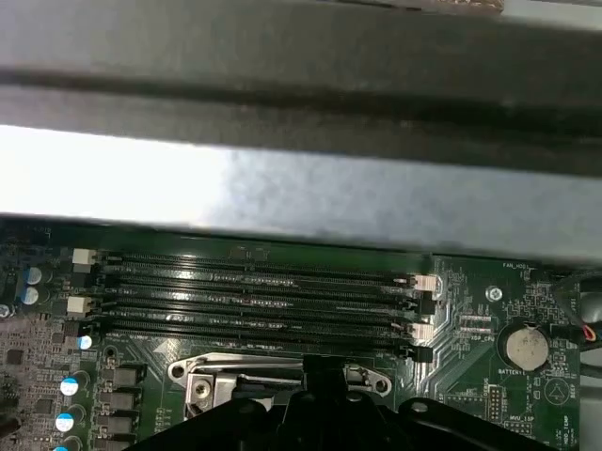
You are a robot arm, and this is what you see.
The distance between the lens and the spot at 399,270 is 17.5 cm.
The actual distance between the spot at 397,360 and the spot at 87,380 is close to 14.2 cm.
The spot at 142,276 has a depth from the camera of 17.1 cm.
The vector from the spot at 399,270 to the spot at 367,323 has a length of 2.9 cm.
